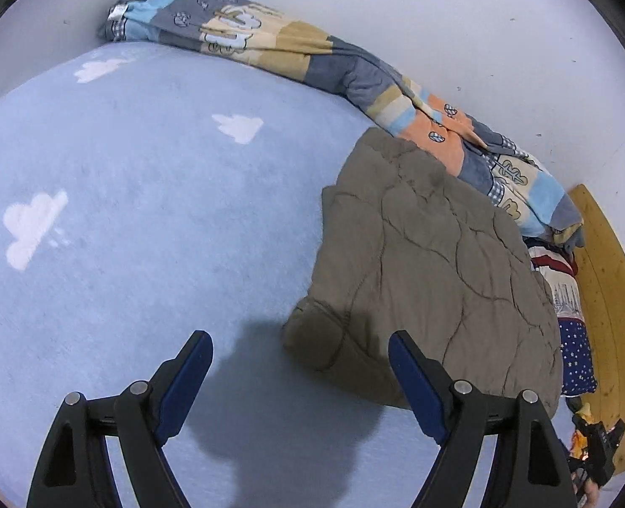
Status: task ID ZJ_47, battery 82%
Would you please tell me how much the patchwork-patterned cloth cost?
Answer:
I'm afraid the photo doesn't show what it cost.
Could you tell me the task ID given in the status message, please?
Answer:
The task ID is ZJ_47.
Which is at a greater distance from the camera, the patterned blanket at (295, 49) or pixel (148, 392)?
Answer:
The patterned blanket at (295, 49).
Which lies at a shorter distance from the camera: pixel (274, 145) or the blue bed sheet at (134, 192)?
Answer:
The blue bed sheet at (134, 192).
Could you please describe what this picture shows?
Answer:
A brown quilted item lies on a light blue surface with white heart shapes, with a colourful patchwork-patterned cloth along the wall behind it and dark gripper fingers in the foreground.
